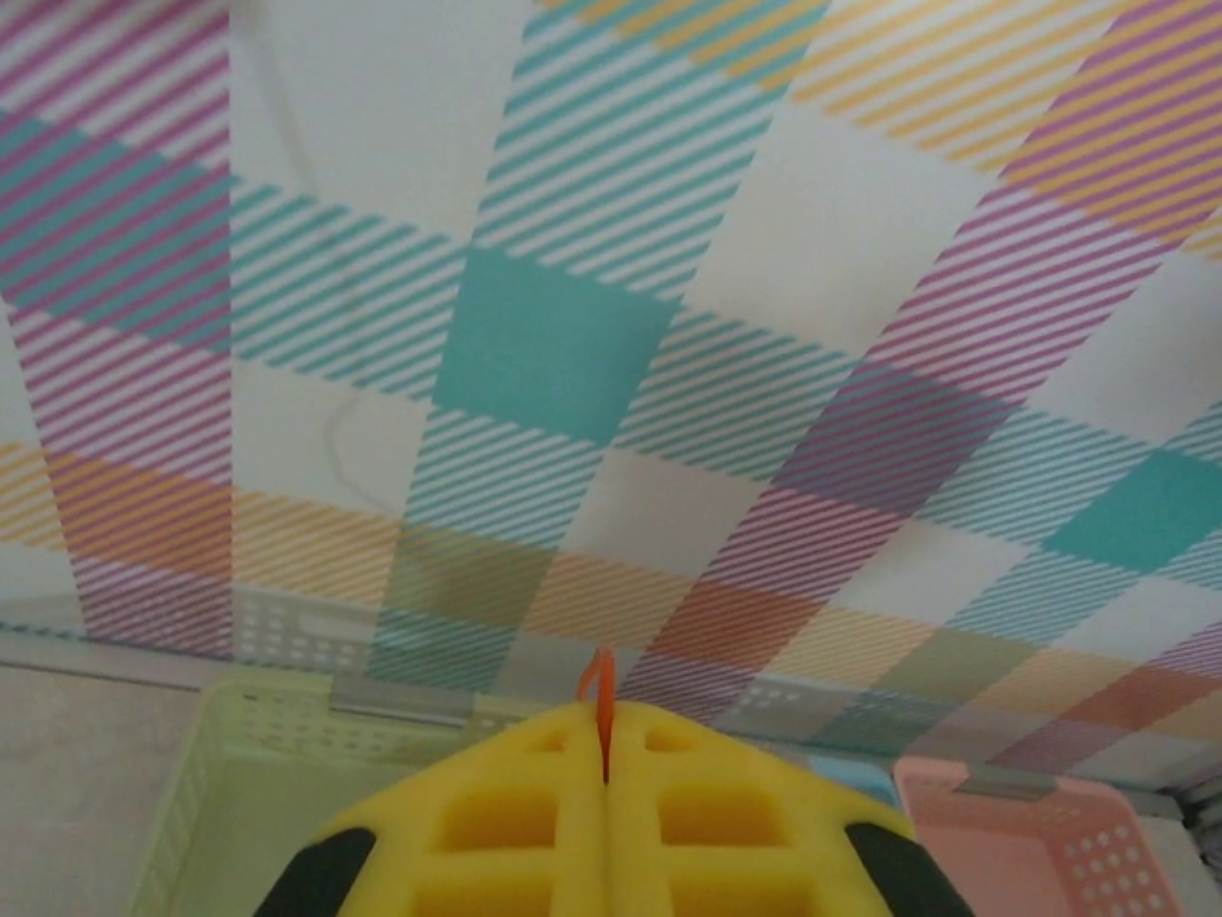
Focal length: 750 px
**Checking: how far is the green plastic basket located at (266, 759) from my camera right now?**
around 44.8 cm

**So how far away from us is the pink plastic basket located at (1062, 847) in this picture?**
around 57.9 cm

